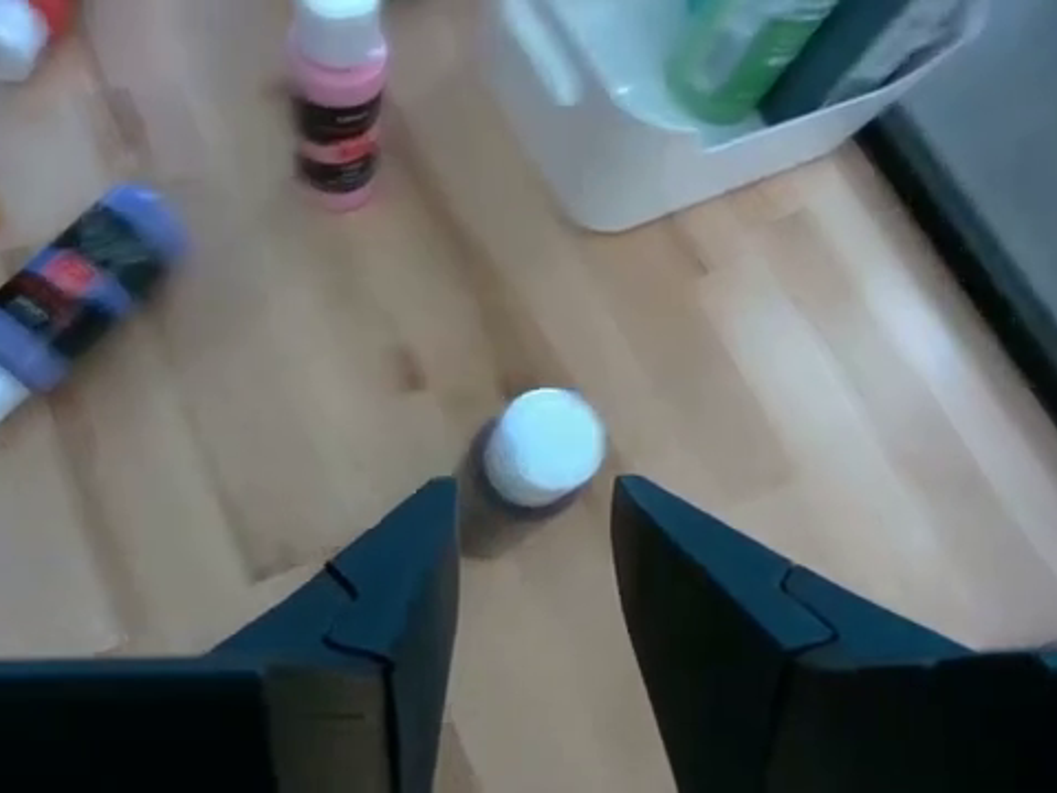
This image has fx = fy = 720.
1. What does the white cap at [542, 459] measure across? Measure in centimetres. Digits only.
3.2
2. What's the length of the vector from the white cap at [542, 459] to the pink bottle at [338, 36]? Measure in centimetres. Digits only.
14.9
